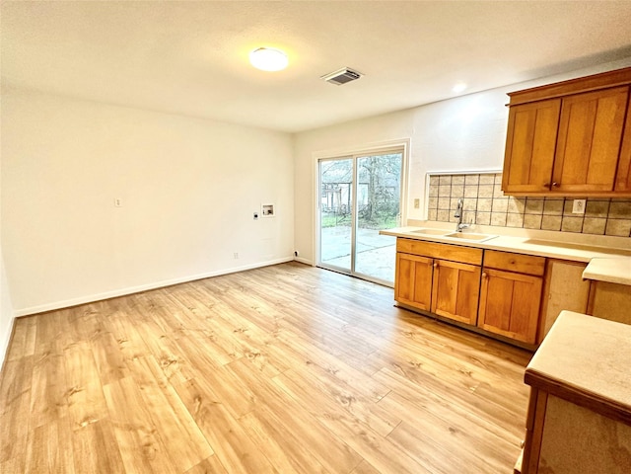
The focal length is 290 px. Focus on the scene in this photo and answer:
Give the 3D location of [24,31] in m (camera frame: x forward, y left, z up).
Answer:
(1.92, 1.93, 1.36)

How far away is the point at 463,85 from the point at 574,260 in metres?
1.86

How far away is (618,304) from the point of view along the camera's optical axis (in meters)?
1.81

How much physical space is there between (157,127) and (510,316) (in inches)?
180

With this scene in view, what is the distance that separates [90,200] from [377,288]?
12.5 ft

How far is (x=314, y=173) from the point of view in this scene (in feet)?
16.7

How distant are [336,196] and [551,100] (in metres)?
3.05

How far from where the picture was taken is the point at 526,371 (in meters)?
0.81

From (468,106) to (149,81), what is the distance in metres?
3.28

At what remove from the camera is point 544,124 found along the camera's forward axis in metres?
2.44

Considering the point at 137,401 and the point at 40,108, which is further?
the point at 40,108

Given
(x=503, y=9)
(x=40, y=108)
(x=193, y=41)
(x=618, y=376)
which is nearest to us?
(x=618, y=376)

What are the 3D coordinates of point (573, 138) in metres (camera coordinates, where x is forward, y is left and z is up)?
(2.32, -2.06, 0.79)

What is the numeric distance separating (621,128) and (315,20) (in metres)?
2.33

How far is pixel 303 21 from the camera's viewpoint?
5.94ft

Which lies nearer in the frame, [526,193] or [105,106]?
[526,193]

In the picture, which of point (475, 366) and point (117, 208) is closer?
point (475, 366)

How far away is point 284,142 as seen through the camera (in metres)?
5.30

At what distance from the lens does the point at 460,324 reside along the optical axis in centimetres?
298

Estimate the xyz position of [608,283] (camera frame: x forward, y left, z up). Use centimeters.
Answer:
(184, -186, -30)

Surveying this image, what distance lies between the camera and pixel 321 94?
3.15 metres

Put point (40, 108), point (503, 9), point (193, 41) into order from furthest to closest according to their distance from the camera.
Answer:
point (40, 108)
point (193, 41)
point (503, 9)

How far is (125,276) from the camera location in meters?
3.83
